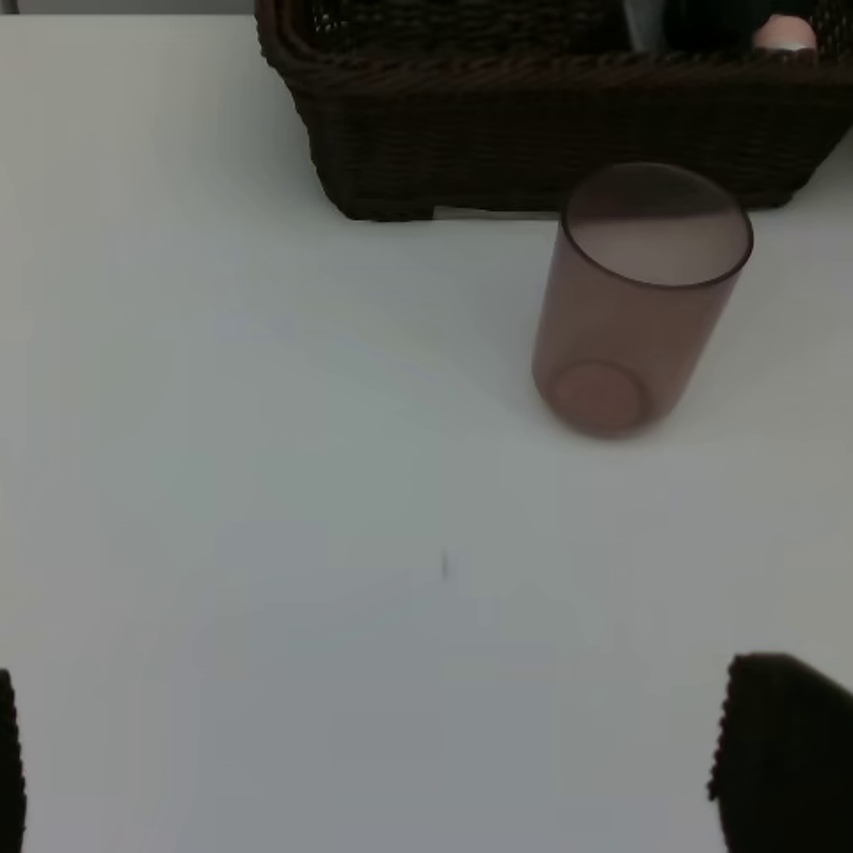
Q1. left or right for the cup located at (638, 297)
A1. right

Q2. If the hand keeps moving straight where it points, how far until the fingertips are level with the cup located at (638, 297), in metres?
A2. approx. 0.256 m

